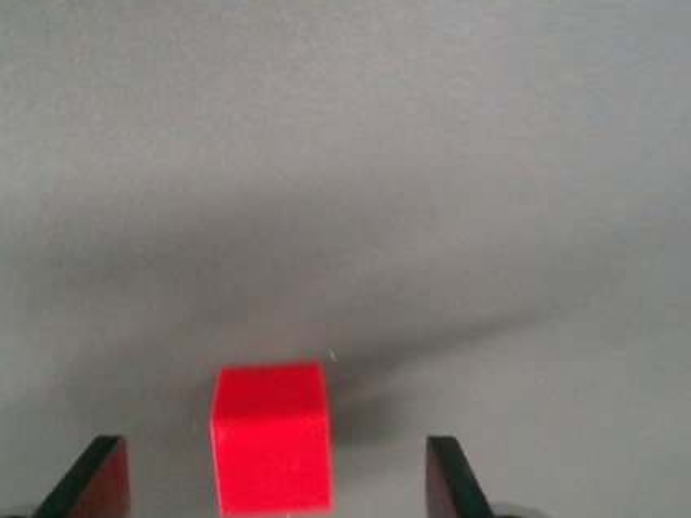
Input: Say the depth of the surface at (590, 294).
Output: 8.3 in
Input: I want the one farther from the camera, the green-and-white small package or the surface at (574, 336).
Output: no green-and-white small package in view
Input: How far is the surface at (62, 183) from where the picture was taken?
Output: 7.2 in
